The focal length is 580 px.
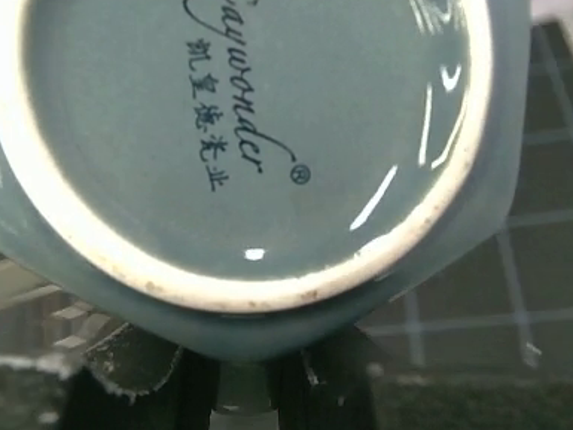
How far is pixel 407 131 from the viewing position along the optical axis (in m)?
0.084

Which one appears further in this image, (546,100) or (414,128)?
(546,100)

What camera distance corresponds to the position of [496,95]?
0.085 m

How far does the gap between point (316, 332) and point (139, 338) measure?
0.087ft

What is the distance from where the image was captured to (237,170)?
0.083m

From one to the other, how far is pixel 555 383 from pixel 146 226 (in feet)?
0.189

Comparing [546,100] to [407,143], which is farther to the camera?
[546,100]

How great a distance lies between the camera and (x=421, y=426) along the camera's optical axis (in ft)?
0.108

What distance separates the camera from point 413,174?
0.084 m

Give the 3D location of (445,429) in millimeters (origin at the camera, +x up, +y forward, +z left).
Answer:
(-12, 33, -9)

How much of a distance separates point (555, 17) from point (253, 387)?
0.833 m

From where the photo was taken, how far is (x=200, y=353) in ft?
0.270

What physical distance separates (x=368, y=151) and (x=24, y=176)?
47 millimetres

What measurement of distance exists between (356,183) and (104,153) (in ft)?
0.118

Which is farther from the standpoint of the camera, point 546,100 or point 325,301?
point 546,100

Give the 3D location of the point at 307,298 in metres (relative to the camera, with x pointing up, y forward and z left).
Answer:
(-0.011, 0.080, -0.003)

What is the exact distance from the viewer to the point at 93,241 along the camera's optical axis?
0.075 meters

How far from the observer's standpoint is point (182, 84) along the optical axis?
0.081m

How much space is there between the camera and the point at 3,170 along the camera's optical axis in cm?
7.6

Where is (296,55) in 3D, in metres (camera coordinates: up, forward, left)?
(0.023, 0.083, -0.001)

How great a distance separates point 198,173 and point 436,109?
35 mm
